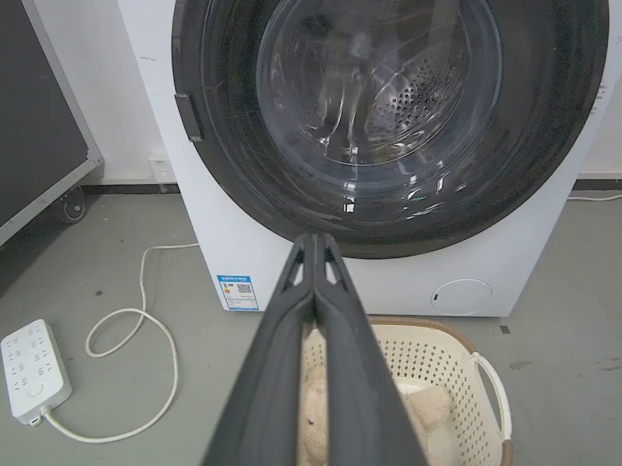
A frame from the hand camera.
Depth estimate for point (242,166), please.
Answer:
The estimated depth of point (242,166) from the camera is 44.9 centimeters.
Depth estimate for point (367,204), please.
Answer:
The estimated depth of point (367,204) from the camera is 47.9 centimeters.
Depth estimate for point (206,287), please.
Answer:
The estimated depth of point (206,287) from the camera is 81.0 centimeters.
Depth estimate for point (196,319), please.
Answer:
The estimated depth of point (196,319) from the camera is 73.8 centimeters.
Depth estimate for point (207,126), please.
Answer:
The estimated depth of point (207,126) from the camera is 41.7 centimeters.
